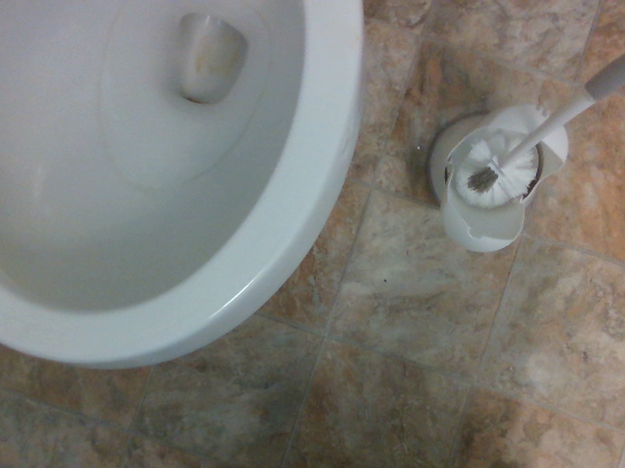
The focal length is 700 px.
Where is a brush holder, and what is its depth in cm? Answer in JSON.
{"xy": [487, 186], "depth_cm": 76.2}
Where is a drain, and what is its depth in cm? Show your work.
Pixel: (212, 52)
Opposite edges: (179, 58), (243, 58)
Size in pixels = 243 - 179 = 64 px
True size ~ 7.1 cm
Distance = focal length * true size / size in pixels = 700 * 7.1 / 64 = 77.7 cm
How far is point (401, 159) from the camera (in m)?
0.879
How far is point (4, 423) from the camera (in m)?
0.890
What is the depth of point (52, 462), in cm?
88.5
